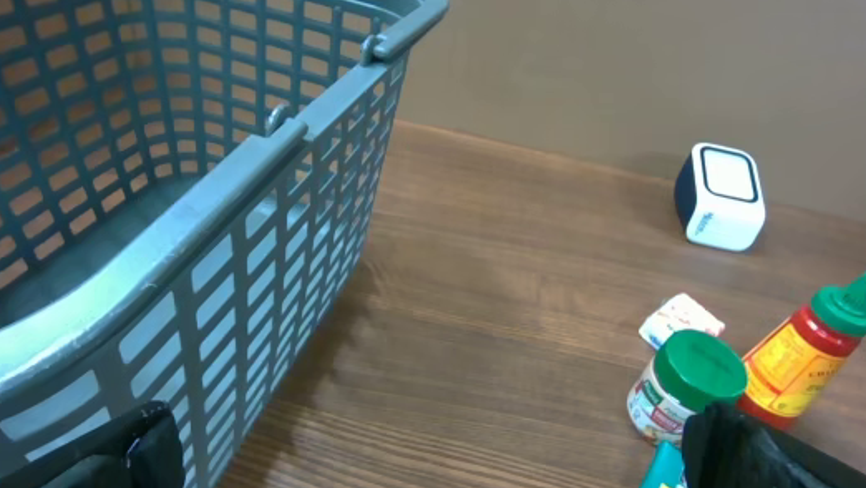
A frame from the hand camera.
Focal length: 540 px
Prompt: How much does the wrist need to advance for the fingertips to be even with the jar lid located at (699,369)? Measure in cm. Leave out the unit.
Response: 26.0

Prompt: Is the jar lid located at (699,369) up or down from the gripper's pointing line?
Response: down

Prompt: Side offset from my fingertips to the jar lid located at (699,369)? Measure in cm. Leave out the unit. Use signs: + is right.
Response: 20.1

